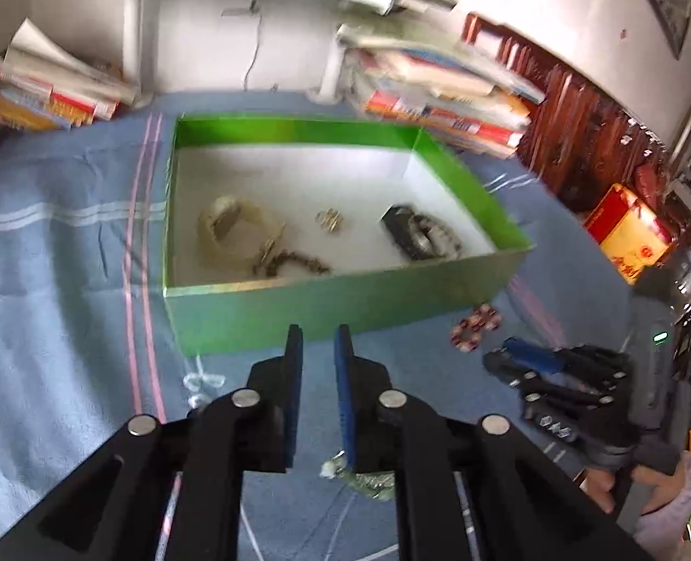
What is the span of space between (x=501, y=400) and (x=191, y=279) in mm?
255

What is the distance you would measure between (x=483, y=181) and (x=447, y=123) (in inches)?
4.76

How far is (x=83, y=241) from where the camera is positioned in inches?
8.87

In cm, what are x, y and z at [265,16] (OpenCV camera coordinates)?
(-12.9, -45.0, 43.2)

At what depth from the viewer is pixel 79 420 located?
0.14 meters

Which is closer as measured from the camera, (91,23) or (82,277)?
(82,277)

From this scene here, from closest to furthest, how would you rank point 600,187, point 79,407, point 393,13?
point 79,407 < point 393,13 < point 600,187

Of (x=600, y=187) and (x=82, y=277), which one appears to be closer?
(x=82, y=277)

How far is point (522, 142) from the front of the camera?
886mm

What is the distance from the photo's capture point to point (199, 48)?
0.43m

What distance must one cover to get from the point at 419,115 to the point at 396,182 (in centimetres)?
17.1

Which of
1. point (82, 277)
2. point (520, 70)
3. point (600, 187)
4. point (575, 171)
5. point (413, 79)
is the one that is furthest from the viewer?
point (600, 187)

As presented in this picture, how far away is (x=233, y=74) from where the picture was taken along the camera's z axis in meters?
0.50

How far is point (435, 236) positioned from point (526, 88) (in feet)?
1.14

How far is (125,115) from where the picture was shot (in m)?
0.35

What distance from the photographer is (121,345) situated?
7.37 inches

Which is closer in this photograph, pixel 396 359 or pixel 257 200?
pixel 396 359

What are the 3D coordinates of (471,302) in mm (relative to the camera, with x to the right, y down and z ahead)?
(112, 21, 283)

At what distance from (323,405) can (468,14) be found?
80.4cm

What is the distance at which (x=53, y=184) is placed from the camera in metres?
0.25

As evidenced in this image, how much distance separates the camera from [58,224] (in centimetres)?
22.2

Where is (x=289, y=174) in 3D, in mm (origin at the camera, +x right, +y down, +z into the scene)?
(-60, -114, 346)

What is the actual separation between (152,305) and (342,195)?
0.22 metres
